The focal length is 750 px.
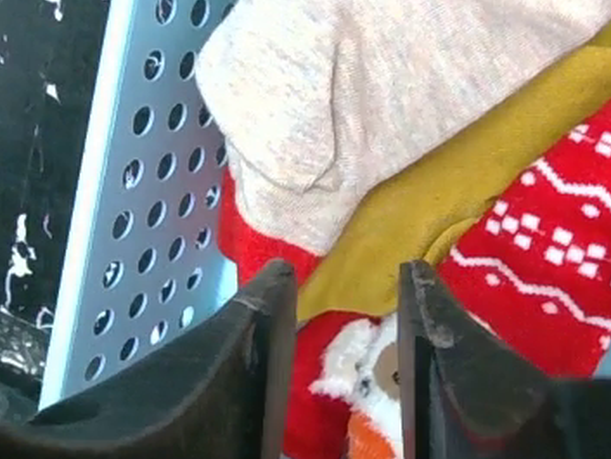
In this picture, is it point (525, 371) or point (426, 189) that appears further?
point (426, 189)

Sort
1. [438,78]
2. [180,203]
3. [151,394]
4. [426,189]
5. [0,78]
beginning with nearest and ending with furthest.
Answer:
[151,394] → [438,78] → [426,189] → [180,203] → [0,78]

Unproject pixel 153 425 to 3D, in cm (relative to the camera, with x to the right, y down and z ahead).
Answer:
(-1.3, 1.8, 7.0)

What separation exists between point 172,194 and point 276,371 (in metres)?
0.12

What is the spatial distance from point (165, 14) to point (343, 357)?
0.342 ft

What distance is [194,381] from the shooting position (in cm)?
8.6

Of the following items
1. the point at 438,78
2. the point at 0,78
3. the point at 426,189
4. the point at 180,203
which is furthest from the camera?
the point at 0,78

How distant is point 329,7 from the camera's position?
169mm

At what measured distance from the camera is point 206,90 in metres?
0.18

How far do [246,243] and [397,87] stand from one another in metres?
0.06

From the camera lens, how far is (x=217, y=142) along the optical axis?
241mm

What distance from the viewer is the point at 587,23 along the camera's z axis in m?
0.18

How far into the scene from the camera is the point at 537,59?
0.18 metres

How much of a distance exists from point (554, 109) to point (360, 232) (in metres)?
0.06

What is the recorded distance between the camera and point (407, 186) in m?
0.20

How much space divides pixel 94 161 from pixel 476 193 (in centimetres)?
9.8

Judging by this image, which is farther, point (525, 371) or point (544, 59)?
point (544, 59)

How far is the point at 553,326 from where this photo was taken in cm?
17.5

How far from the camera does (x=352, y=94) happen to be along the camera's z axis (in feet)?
0.56

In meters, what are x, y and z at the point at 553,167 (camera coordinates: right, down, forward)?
(0.058, -0.015, 0.170)

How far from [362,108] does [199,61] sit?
0.04m

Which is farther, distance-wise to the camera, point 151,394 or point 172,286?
point 172,286

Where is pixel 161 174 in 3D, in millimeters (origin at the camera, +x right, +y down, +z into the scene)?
(-41, -16, 222)
